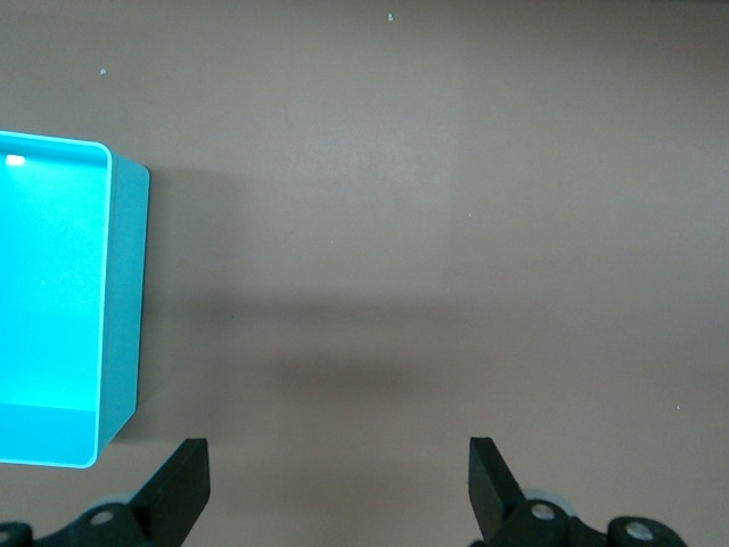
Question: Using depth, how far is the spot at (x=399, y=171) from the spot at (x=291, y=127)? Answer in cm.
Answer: about 12.9 cm

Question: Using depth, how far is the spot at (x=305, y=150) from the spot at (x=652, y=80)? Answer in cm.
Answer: about 39.8 cm

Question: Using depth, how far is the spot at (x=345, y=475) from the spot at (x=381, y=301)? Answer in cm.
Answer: about 23.0 cm

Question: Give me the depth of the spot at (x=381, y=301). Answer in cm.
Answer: about 52.3 cm

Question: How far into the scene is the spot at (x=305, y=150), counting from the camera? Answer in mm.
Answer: about 491 mm

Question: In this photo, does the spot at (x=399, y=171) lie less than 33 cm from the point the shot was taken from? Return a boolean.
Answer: false

